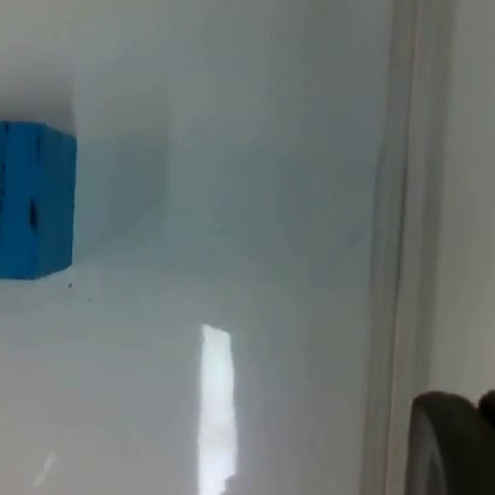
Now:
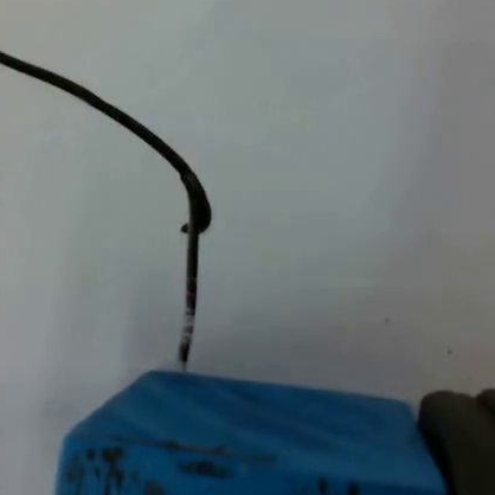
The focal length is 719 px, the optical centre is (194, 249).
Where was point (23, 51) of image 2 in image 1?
out of view
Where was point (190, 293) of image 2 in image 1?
out of view
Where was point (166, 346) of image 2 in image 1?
out of view
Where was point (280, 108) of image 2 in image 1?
out of view
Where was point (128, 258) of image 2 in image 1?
out of view
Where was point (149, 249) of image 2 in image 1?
out of view
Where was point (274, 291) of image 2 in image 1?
out of view
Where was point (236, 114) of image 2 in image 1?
out of view
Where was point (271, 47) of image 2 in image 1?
out of view
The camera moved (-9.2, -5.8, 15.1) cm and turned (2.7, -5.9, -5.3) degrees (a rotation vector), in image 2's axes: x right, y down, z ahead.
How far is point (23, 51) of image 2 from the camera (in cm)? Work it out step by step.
Match in image 1: out of view, so can't triangulate
Depth by eye ≈ 15.4 cm
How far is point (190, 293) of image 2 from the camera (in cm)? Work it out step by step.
Match in image 1: out of view, so can't triangulate
Depth by eye ≈ 14.6 cm
